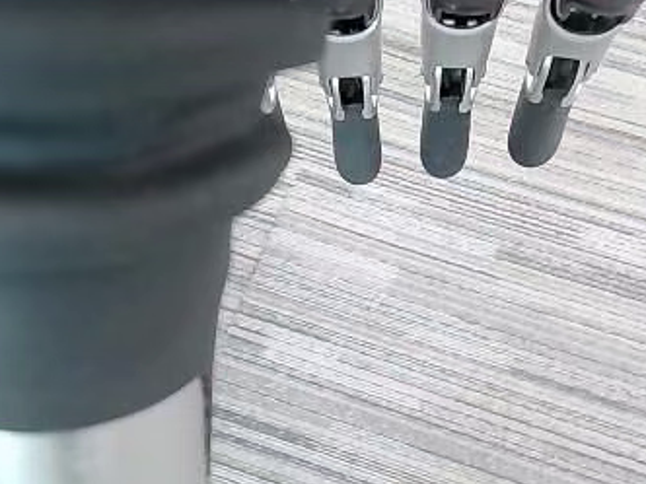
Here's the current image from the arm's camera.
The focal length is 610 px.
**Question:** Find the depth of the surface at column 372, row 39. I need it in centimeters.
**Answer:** Approx. 15.3 cm

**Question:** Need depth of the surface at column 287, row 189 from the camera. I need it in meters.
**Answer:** Approx. 0.669 m

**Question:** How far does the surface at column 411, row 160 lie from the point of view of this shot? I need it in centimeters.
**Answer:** Approx. 68.5 cm

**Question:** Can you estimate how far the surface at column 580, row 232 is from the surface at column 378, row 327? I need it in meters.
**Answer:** Approx. 0.236 m

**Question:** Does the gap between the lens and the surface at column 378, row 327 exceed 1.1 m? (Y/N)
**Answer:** N

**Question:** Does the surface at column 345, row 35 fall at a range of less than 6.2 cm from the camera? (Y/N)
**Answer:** N

